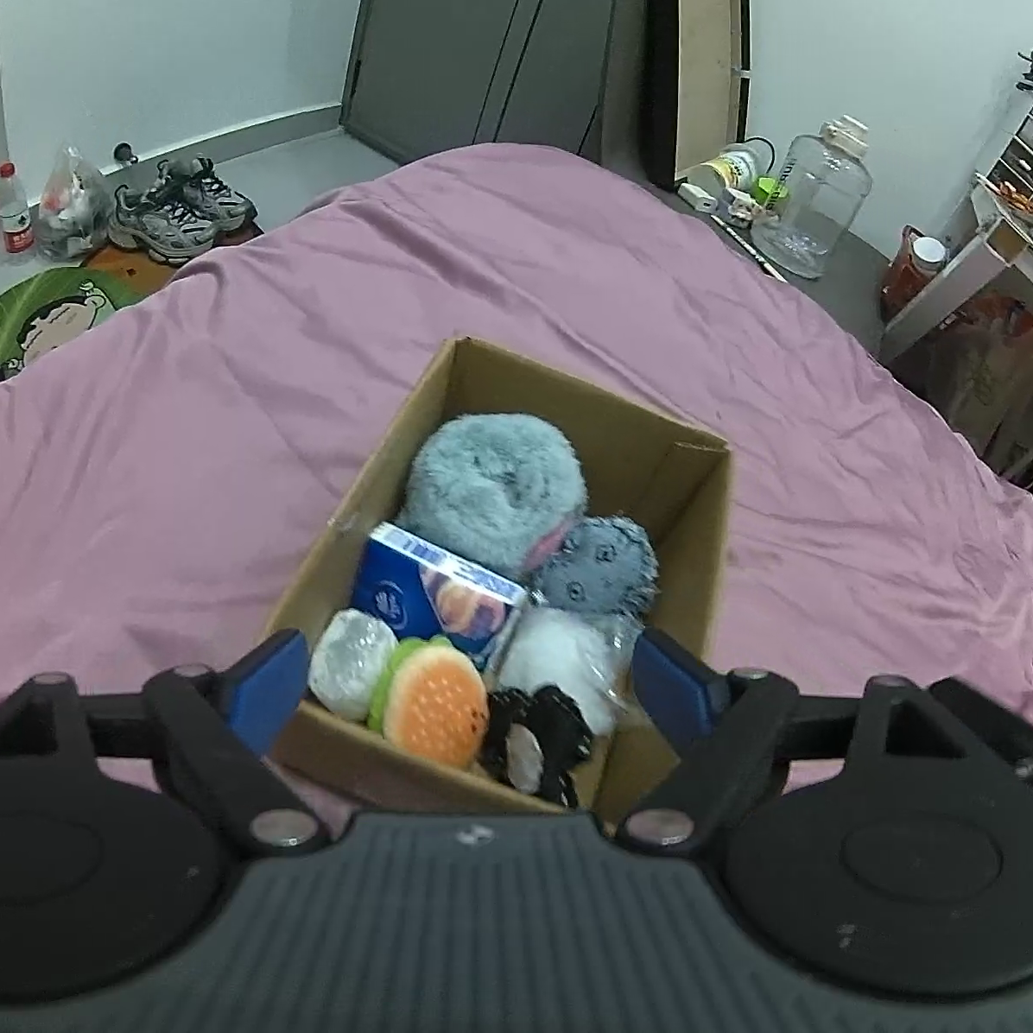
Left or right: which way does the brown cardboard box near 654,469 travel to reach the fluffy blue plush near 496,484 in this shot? left
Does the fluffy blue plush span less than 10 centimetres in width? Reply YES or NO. YES.
